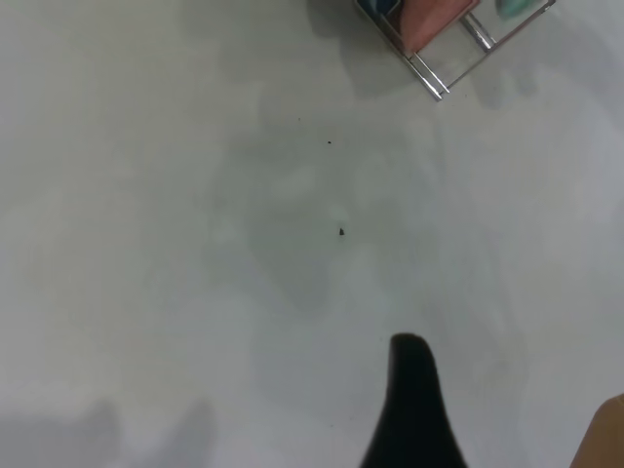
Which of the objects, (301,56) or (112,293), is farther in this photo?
(301,56)

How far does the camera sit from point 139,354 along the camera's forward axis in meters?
0.315

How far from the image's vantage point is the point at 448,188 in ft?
1.484

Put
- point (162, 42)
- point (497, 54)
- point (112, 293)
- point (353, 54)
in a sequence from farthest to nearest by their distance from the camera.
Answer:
1. point (497, 54)
2. point (353, 54)
3. point (162, 42)
4. point (112, 293)

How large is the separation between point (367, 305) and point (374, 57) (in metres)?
0.196

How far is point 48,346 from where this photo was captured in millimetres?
296

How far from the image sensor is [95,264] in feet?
1.042

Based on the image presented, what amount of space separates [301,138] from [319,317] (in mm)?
122

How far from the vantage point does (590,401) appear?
18.03 inches

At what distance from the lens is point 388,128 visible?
442 mm

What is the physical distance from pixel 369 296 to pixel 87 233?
176 mm

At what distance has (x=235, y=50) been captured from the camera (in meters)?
0.400

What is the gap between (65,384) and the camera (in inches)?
11.60

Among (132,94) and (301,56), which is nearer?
(132,94)

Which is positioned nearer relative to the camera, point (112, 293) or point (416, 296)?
point (112, 293)

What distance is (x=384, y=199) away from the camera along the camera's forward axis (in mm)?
421

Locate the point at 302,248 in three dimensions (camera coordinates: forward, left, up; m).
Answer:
(0.379, 0.010, -0.004)

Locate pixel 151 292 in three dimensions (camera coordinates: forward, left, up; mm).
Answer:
(326, 91, -28)

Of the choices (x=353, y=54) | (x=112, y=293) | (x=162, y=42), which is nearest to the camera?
(x=112, y=293)

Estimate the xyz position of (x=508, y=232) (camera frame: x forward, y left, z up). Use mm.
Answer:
(469, -148, 7)

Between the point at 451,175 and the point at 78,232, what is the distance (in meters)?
0.272

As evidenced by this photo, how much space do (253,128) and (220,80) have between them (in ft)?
0.123

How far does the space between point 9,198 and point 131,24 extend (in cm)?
13.4
